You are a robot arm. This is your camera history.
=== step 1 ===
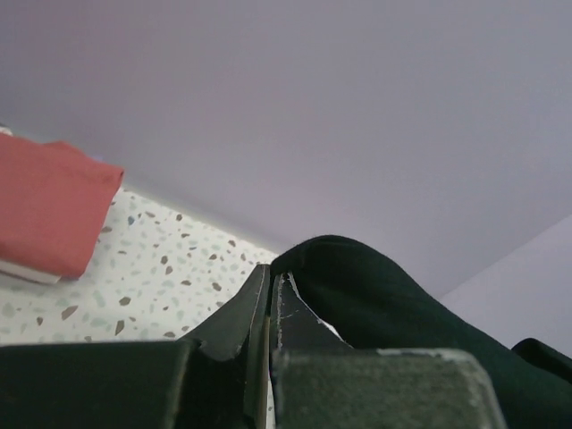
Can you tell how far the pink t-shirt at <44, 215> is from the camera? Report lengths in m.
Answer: 0.487 m.
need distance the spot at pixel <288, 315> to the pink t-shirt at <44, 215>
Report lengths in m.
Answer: 0.527 m.
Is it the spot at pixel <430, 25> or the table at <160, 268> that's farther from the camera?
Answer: The table at <160, 268>.
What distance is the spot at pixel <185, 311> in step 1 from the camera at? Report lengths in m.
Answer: 0.614 m.
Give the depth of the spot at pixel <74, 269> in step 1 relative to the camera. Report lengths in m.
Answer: 0.484 m.
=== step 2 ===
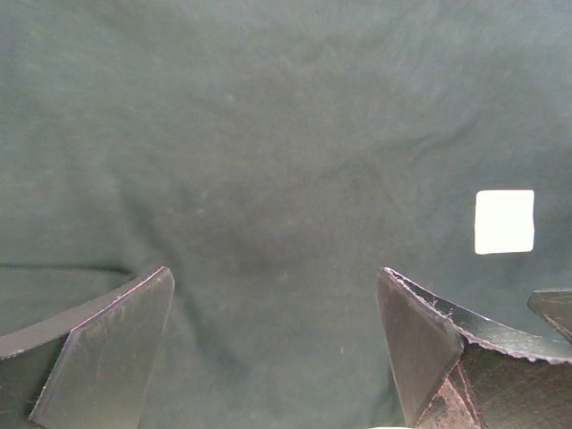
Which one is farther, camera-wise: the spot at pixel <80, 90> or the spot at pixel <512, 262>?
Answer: The spot at pixel <512, 262>.
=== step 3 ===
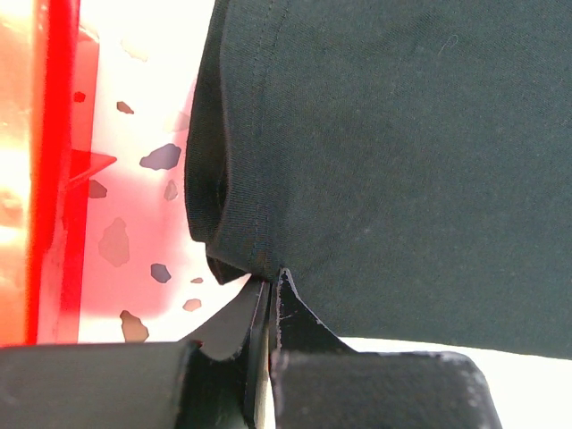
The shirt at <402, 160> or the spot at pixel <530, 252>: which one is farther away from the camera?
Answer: The spot at pixel <530, 252>.
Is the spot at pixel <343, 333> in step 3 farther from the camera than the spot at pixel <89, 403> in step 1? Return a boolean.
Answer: True
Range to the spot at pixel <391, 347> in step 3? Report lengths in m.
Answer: 0.180 m.
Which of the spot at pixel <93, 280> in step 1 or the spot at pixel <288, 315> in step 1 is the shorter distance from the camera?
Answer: The spot at pixel <288, 315> in step 1.
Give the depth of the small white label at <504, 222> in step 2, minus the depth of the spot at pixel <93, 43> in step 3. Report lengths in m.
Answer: 0.167 m.
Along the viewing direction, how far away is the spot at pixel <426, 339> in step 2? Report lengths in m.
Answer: 0.095 m.
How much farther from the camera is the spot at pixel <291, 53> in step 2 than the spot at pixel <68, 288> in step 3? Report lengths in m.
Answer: 0.095 m.
